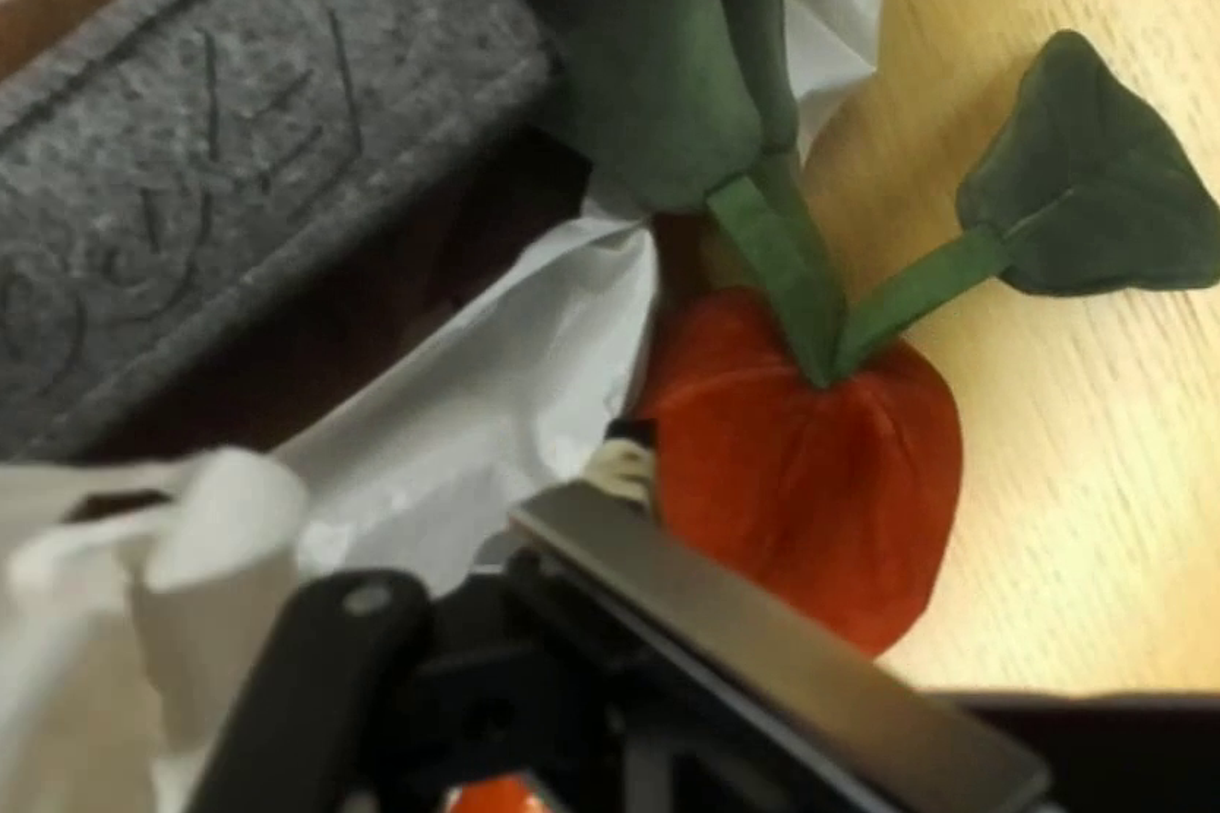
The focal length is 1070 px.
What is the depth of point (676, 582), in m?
0.101
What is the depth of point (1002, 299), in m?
0.255
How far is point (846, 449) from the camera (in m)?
0.209
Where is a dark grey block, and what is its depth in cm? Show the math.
Position in the image: (174, 157)
Opposite edges: (42, 56), (246, 326)
Size in pixels = √((246 − 42)² + (326 − 56)²) = 338 px
Actual size ≈ 5.1 cm
Depth = focal length × actual size / size in pixels = 1070 × 5.1 / 338 = 16.1 cm
